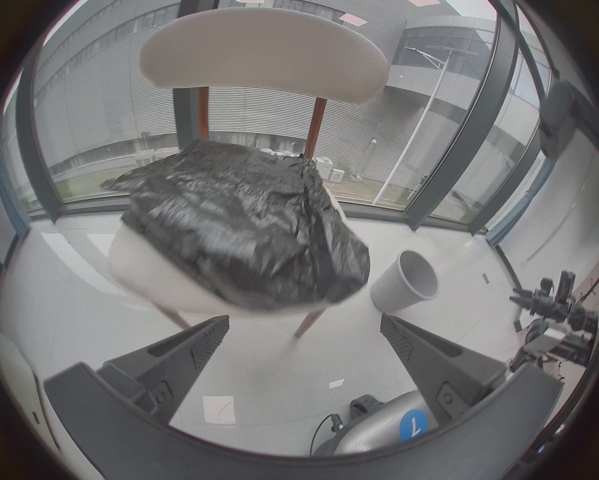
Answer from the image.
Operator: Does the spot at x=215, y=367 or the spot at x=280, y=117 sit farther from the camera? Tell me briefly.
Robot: The spot at x=280, y=117 sits farther back.
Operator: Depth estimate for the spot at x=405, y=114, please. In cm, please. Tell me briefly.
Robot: I'd estimate 58.7 cm.
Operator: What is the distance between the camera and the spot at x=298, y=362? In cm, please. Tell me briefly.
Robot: Roughly 45.8 cm from the viewpoint.
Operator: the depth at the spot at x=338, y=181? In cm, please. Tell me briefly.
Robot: Looks like 86.6 cm.
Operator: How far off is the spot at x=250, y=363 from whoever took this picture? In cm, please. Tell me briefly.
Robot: Around 42.4 cm.
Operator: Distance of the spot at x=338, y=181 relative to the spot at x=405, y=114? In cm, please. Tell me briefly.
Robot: I get 50.8 cm.
